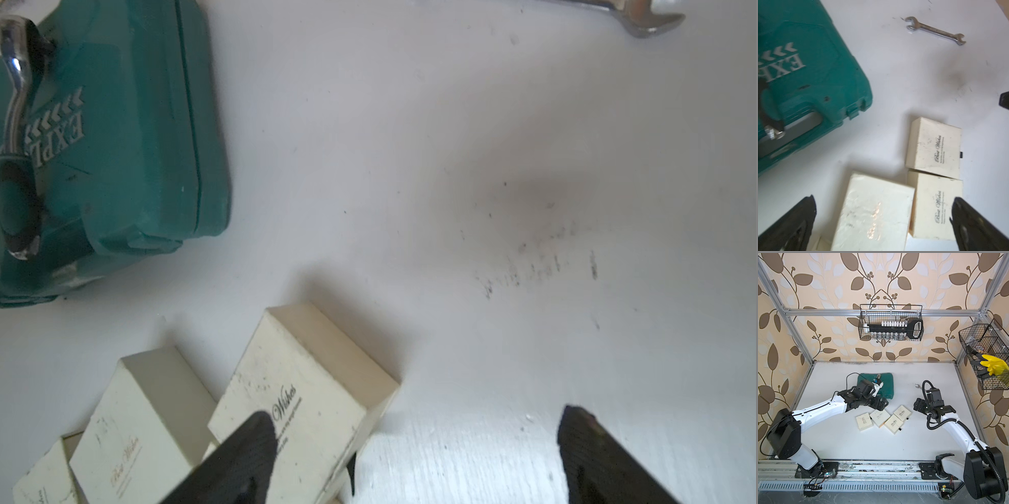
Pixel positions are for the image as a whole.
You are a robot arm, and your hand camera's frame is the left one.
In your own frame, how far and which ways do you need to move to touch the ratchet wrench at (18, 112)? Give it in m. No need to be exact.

Left 0.26 m, then up 0.06 m, then forward 0.17 m.

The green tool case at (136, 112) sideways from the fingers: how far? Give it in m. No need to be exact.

Left 0.17 m.

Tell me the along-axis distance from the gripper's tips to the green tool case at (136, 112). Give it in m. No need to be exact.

0.16 m.

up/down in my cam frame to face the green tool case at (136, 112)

Up.

